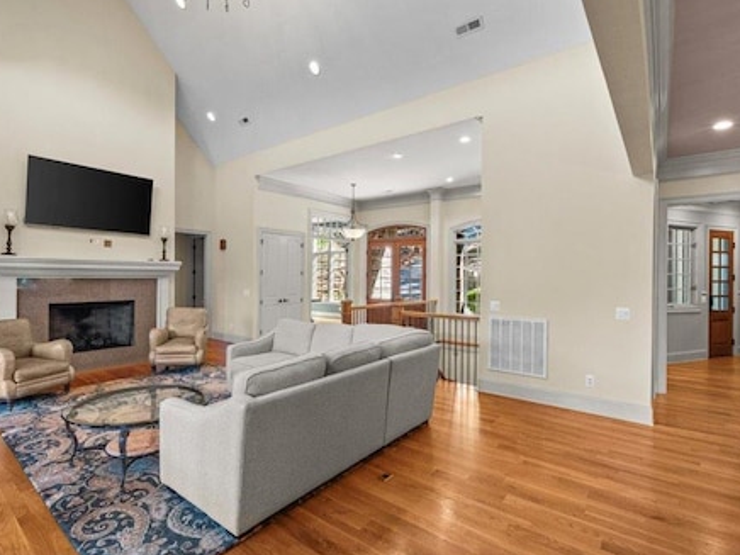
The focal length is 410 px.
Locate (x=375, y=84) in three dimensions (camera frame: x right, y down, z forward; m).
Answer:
(0.04, -2.48, 5.29)

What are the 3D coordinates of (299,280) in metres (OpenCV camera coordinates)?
(-1.52, 0.08, 8.46)

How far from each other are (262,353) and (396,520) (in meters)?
2.88

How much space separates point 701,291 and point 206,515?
8.27 meters

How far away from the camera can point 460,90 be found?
16.4 feet

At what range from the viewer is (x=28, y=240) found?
4943 mm

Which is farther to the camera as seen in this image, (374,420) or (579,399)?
(579,399)

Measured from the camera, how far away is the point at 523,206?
469 cm

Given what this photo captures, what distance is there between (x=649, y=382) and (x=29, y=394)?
6093mm

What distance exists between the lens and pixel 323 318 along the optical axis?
34.2 ft

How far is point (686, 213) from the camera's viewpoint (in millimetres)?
7223

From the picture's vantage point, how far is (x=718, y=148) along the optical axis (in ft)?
15.1

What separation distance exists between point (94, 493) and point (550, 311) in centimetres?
431

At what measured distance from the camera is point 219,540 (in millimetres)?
2025

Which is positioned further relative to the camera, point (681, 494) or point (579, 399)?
point (579, 399)

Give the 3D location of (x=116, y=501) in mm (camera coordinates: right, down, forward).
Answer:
(-1513, 1327, 2315)

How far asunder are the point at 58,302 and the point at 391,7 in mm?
5539

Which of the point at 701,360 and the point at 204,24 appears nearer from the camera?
the point at 204,24

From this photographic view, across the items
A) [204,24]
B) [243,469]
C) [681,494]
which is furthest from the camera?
[204,24]

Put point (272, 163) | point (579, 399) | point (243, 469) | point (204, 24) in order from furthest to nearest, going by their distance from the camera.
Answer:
1. point (272, 163)
2. point (204, 24)
3. point (579, 399)
4. point (243, 469)

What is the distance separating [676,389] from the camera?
17.9 feet

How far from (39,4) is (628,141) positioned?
694 centimetres

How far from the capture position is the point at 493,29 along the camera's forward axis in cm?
427
